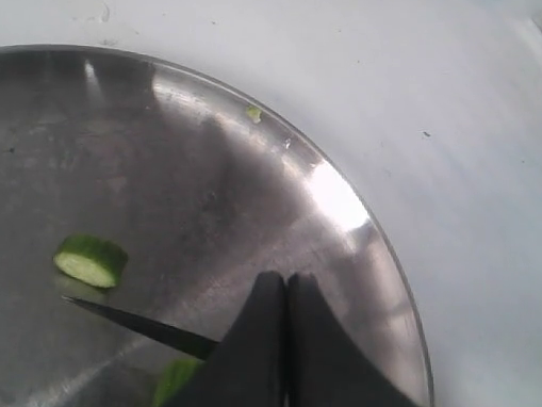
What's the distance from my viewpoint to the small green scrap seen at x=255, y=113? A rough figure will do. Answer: 27 centimeters or so.
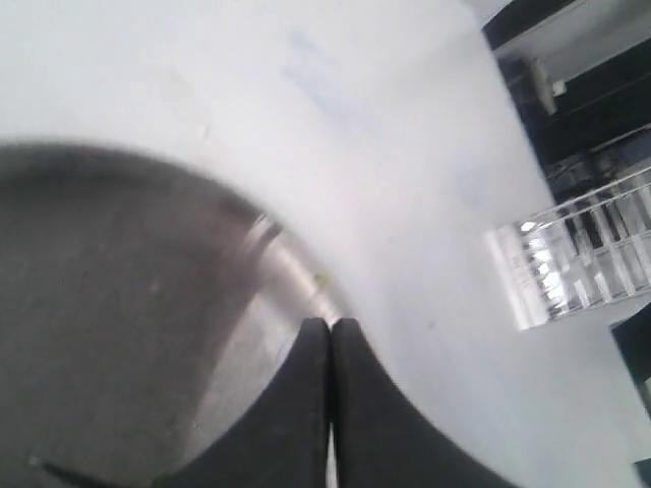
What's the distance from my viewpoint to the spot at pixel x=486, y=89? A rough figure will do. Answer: 72 centimeters or so.
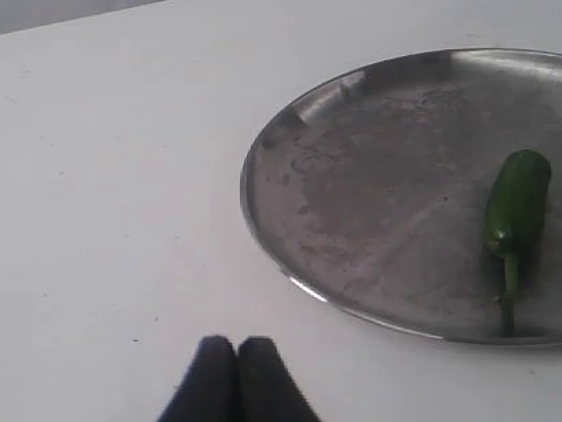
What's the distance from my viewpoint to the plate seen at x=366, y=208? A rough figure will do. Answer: 38 centimeters or so.
